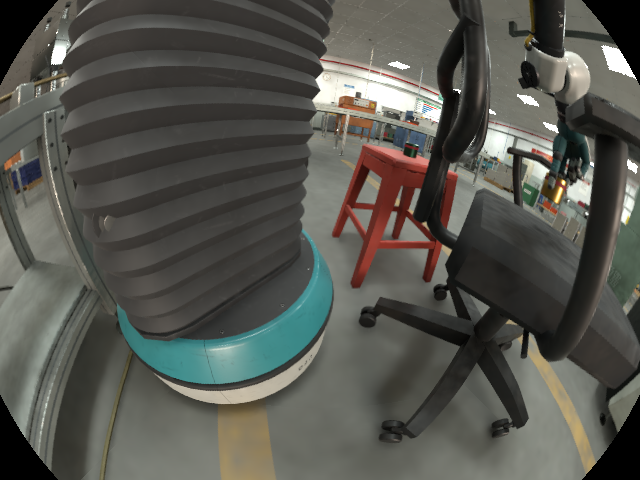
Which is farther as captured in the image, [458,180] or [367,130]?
[367,130]

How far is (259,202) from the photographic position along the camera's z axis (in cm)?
30.3

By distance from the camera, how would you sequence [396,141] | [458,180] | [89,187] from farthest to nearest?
[396,141] > [458,180] > [89,187]

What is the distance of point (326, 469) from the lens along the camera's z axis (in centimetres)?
26.0

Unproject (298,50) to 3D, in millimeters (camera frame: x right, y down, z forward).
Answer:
(-29, -259, 211)

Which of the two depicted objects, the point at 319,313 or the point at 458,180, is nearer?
the point at 319,313

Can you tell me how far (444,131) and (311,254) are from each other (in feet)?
1.272

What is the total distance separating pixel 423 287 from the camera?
79.9cm

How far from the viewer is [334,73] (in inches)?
254.96

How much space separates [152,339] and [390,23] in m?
5.796

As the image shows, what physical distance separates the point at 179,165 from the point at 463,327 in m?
0.657

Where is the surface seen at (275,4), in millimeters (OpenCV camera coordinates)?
(-54, -287, 141)

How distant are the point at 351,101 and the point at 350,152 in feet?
7.887

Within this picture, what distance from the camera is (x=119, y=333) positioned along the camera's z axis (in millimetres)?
405

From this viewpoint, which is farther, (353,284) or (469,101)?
(353,284)

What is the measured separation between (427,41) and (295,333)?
623.6 centimetres

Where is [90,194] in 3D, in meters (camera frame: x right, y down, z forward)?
(-0.220, -0.044, 0.116)

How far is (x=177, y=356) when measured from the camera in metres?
0.245

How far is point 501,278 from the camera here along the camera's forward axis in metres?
0.183

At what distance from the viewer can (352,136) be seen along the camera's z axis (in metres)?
7.287

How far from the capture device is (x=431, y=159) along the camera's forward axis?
14.69 inches

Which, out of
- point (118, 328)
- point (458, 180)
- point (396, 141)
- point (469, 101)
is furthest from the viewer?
point (396, 141)

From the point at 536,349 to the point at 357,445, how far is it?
0.870 m
